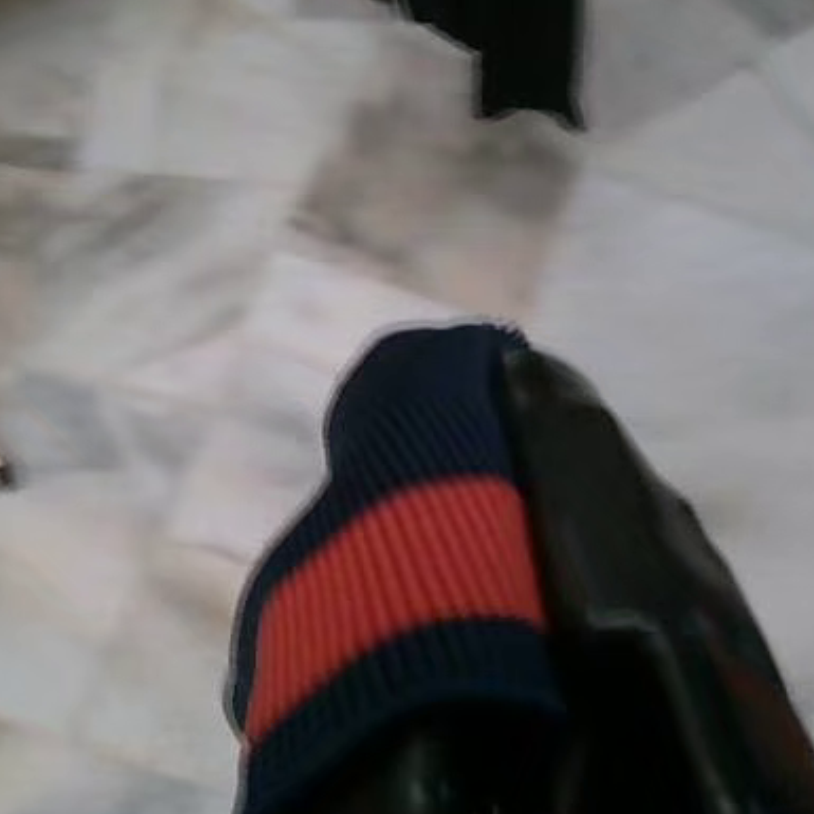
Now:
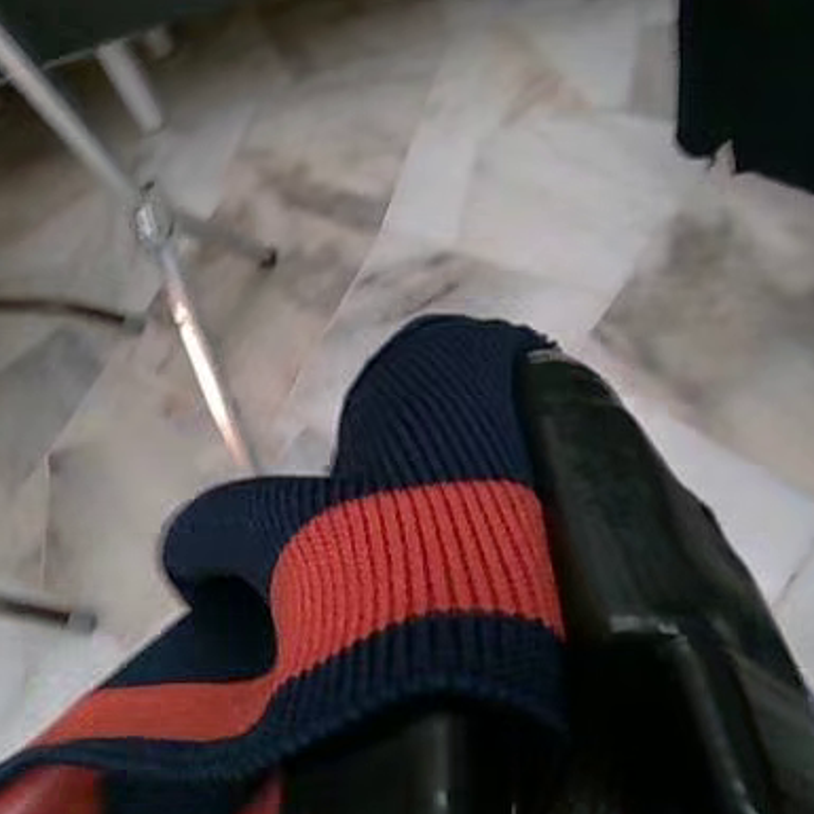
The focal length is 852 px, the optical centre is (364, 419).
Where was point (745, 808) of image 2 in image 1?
on the gripper
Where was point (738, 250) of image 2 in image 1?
[411, 122]
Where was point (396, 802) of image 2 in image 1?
on the gripper
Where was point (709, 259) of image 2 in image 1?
[386, 134]
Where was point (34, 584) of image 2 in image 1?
out of view
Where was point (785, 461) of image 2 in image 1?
[477, 299]
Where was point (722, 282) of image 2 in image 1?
[401, 153]
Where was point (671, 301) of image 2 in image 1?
[358, 179]
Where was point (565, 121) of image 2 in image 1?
[240, 35]
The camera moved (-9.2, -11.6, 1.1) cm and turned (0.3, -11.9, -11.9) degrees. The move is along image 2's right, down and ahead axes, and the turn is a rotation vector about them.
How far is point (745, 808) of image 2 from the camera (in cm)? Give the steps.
Match in image 1: it moves with the camera, so can't triangulate
Estimated depth ≈ 6.4 cm
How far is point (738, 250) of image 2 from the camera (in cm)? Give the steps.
Match in image 1: (411, 122)
Lens distortion: small
Corrected for the turn = (411, 122) rotated by (-0.3, 11.9, 11.9) degrees = (655, 150)
Parallax in y = 150 − 250 = -100 px
Pixels from centre = 150 − 419 = -269 px
Depth = (focal length × move down − pixels from centre × move ahead) / parallax = (852 × (-11.6) − (-269) × 1.1) / (-100) = (-9883.2 − (-295.9)) / (-100) = -9587.3 / (-100) = 95.9 cm
